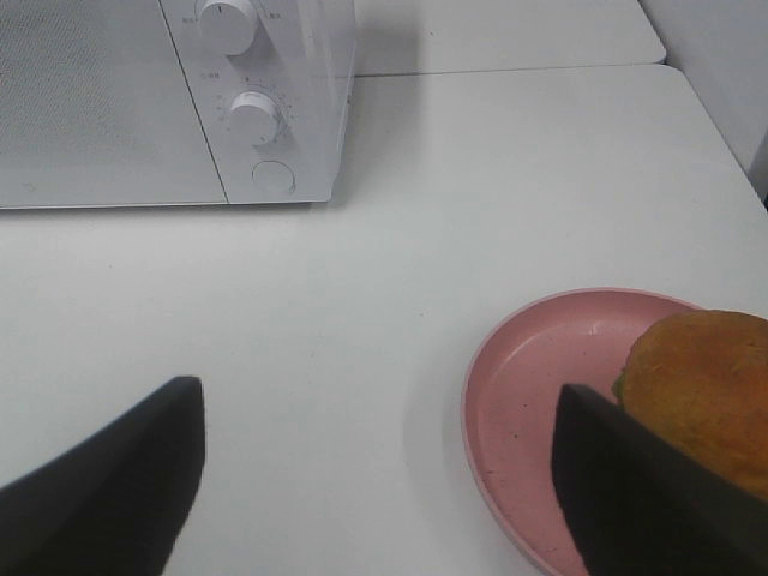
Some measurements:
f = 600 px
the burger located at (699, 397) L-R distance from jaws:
Right: 14 centimeters
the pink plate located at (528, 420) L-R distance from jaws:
Right: 9 centimeters
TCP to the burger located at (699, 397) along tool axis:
13 centimeters
